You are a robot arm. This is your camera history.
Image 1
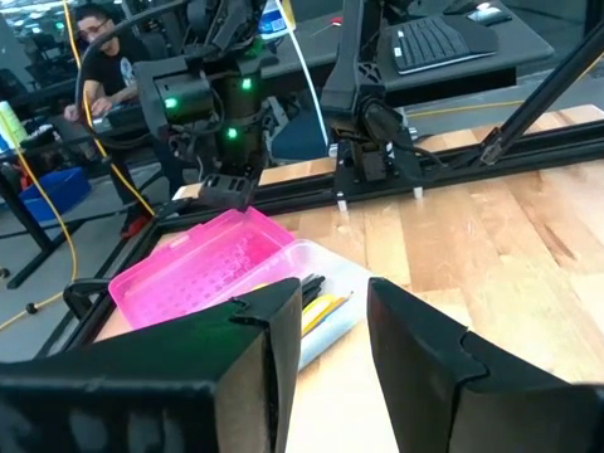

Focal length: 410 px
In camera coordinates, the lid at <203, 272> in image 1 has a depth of 21 in.
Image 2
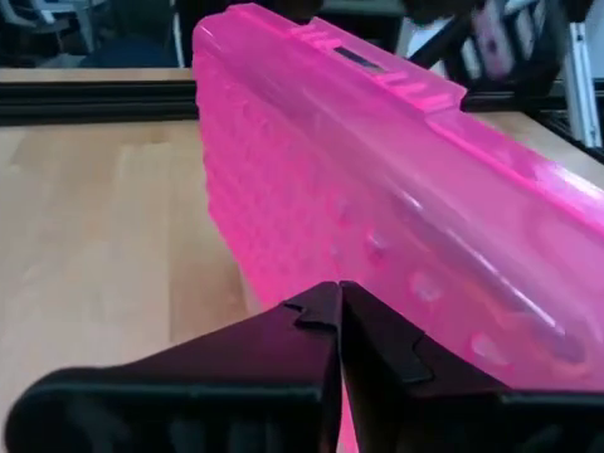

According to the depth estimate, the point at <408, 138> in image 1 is 24 in from the camera.
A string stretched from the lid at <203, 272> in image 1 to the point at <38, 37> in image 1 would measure 146 in.
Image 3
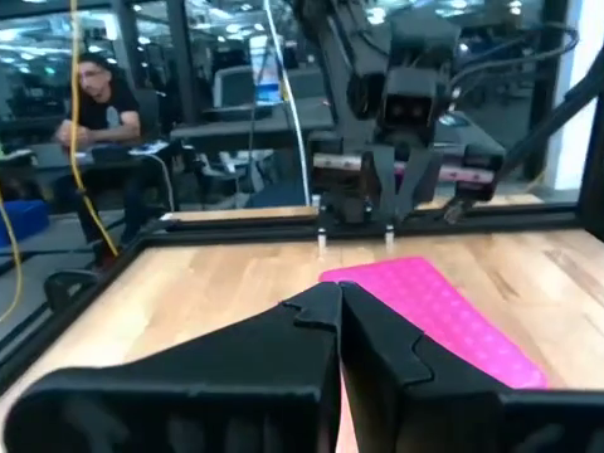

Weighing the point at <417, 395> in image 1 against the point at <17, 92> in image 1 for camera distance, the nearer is the point at <417, 395> in image 1.
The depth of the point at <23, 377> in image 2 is 8 in.
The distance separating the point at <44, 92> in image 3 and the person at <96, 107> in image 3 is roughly 58 in.
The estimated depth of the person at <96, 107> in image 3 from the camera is 91 in.
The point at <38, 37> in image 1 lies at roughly 126 in from the camera.
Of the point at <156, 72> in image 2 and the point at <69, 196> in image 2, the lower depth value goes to the point at <69, 196> in image 2.
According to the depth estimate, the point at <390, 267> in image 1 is 18 in from the camera.
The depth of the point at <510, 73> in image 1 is 30 in.
